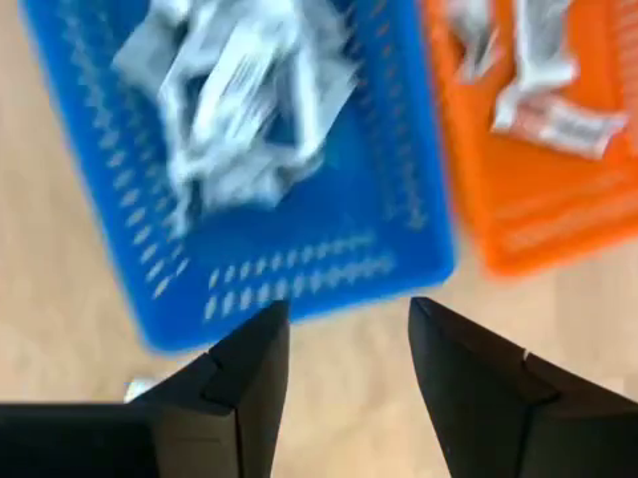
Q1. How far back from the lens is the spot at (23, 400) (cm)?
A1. 20.1 centimetres

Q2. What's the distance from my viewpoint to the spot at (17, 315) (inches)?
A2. 7.5 inches

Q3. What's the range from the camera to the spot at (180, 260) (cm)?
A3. 17.9 centimetres

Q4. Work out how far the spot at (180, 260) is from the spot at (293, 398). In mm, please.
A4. 94 millimetres

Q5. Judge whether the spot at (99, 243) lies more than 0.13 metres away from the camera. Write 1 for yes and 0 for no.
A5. 1

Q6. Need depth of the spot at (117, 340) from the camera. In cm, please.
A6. 20.0 centimetres

